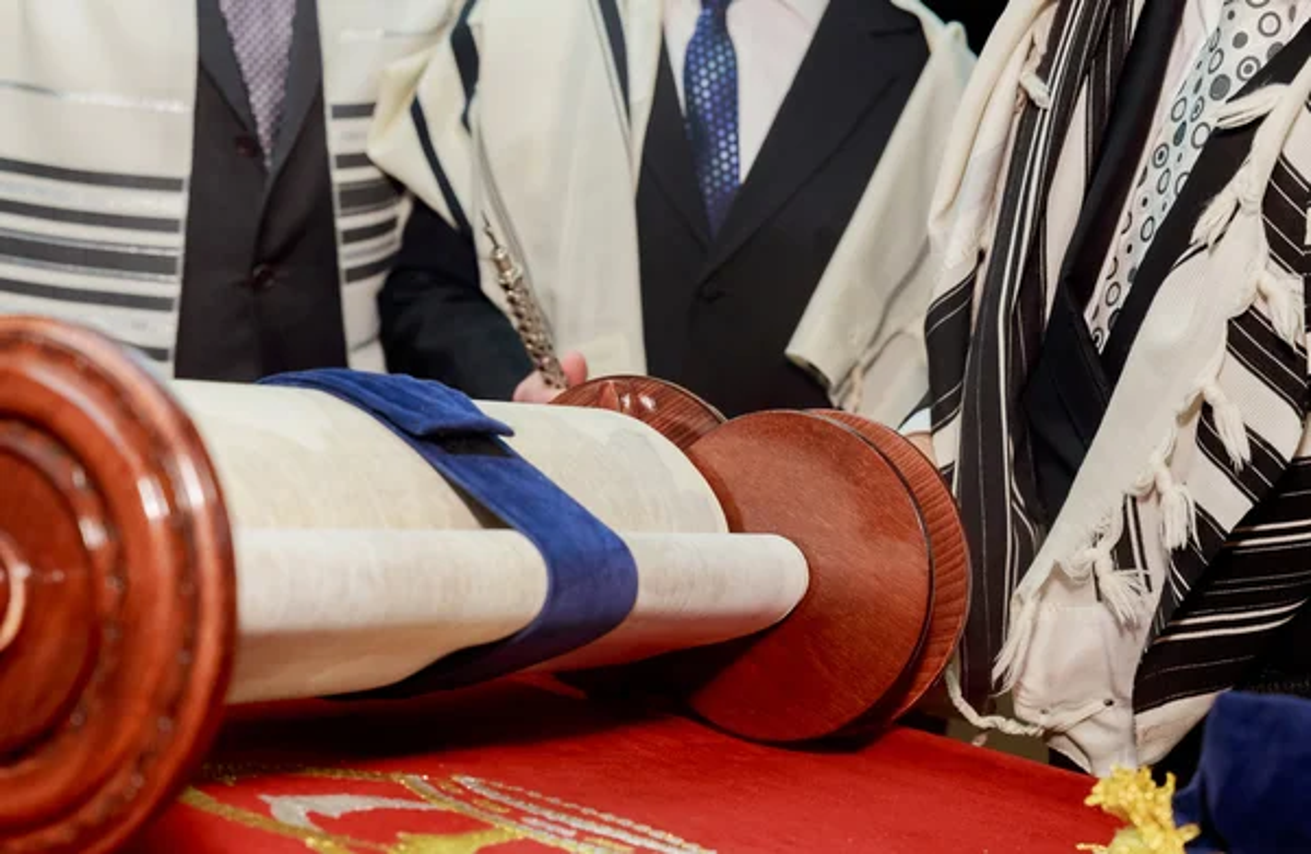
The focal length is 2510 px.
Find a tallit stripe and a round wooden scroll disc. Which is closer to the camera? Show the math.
Tallit stripe: pixel (438, 169), depth ≈ 247.7 cm
Round wooden scroll disc: pixel (840, 592), depth ≈ 180.2 cm
Depths: 180.2 < 247.7
Closer to the camera: round wooden scroll disc
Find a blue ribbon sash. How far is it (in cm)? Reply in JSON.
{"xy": [516, 505], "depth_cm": 162.5}
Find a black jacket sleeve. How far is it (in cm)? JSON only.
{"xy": [446, 315], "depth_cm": 245.0}
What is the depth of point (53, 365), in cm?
138.5
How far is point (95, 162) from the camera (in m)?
2.359
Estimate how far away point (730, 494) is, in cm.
186.2
